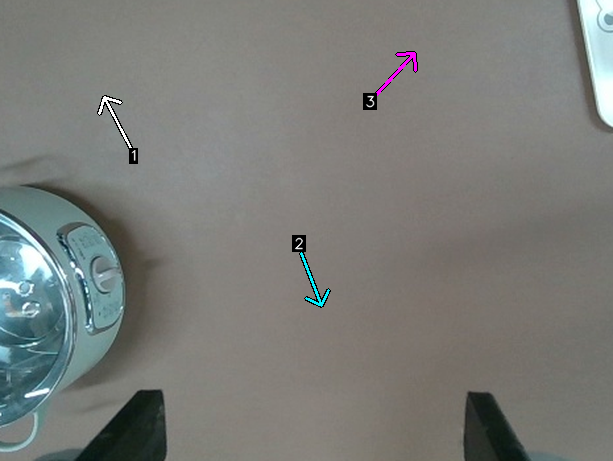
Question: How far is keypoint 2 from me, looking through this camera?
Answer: About 647 mm from the camera.

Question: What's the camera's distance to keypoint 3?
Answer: It's roughly 599 mm from the lens.

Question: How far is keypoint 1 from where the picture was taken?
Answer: Close to 632 mm.

